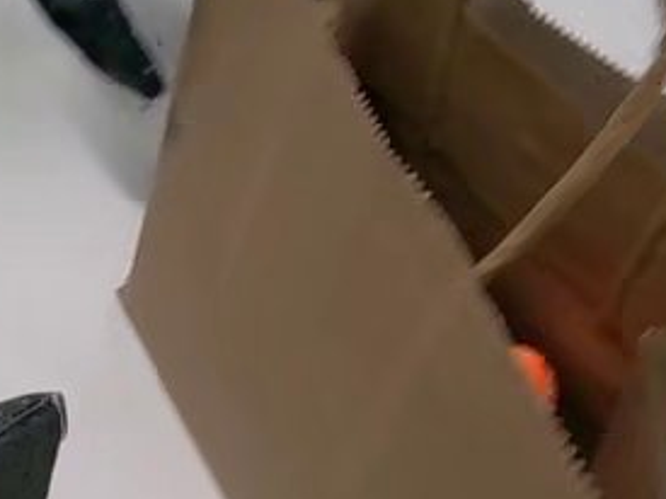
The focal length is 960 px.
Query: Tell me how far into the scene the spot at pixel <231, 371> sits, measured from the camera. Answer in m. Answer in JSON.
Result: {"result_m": 0.262}
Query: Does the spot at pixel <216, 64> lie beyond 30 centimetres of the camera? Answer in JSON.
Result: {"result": false}
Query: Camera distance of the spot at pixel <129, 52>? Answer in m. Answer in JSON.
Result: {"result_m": 0.290}
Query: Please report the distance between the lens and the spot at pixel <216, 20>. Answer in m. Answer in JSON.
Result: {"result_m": 0.226}
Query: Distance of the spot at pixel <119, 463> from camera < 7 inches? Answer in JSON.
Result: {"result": false}
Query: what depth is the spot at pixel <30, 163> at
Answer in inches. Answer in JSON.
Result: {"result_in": 13.9}
